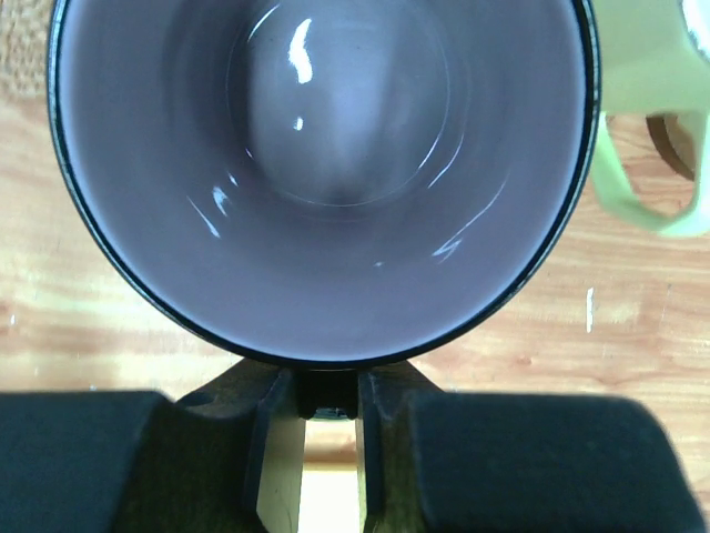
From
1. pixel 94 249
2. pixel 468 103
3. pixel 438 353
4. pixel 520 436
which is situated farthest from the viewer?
pixel 438 353

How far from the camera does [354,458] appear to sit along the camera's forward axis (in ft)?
0.821

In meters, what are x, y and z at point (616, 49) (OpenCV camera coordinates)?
(0.075, -0.061, 0.121)

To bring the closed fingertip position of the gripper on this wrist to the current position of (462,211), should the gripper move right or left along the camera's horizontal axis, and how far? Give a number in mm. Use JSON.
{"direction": "right", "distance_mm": 31}

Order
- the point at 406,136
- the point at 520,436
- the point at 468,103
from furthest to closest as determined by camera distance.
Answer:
the point at 406,136 → the point at 468,103 → the point at 520,436

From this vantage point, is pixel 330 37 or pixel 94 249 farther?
pixel 94 249

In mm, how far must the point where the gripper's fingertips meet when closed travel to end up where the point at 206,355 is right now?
107

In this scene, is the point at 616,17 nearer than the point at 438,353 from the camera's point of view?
Yes

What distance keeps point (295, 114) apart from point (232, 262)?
2.08 inches

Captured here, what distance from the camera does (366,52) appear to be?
122 millimetres

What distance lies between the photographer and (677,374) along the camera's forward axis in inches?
10.53

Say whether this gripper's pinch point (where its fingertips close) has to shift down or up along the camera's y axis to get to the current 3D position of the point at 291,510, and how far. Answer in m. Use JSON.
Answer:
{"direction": "down", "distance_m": 0.029}

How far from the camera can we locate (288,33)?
119 millimetres

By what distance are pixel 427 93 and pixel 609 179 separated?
88mm

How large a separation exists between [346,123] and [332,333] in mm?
68

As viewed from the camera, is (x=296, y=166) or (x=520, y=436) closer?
(x=520, y=436)

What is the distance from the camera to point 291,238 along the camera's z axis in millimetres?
116

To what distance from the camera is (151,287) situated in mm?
83

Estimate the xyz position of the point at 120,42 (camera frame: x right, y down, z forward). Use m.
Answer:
(-0.042, -0.040, 0.078)

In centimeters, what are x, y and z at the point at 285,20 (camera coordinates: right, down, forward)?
(-1.8, -6.6, 11.7)

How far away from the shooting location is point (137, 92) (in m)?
0.085

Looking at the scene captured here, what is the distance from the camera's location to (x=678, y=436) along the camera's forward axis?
28.0 cm

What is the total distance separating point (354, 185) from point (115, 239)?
0.071m

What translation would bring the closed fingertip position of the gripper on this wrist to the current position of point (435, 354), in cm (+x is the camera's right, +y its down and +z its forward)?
(5.3, 3.2, 9.3)

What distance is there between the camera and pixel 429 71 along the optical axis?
0.387ft
